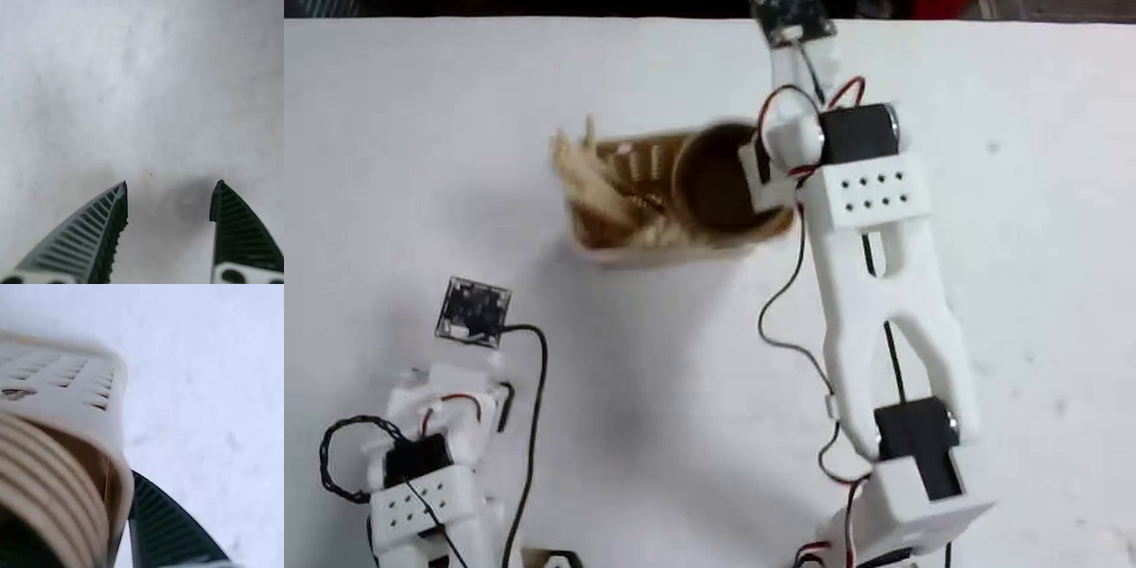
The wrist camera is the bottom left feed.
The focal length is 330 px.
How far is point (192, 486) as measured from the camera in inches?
9.48

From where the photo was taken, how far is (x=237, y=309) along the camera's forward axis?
0.232 metres

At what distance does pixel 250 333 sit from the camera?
0.768 ft

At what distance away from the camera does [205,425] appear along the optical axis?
0.238 m

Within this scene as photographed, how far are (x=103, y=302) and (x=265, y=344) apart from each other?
11.5cm

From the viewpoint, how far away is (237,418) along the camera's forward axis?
239 millimetres

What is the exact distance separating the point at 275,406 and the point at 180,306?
3.80 inches

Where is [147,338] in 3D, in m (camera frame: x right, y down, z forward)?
(0.004, -0.061, 0.230)

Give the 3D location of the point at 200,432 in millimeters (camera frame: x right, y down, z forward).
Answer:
(41, 4, 238)

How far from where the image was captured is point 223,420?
23.8cm

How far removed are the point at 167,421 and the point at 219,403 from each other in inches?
1.50

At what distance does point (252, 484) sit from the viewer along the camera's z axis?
24.4 cm

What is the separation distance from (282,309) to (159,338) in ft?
0.281

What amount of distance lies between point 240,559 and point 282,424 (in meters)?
0.101

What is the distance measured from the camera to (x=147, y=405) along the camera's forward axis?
0.234 meters

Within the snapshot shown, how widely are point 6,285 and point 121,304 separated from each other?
79 millimetres

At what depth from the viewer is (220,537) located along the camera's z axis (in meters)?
0.244

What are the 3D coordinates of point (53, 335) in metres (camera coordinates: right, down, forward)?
(-0.061, -0.063, 0.226)
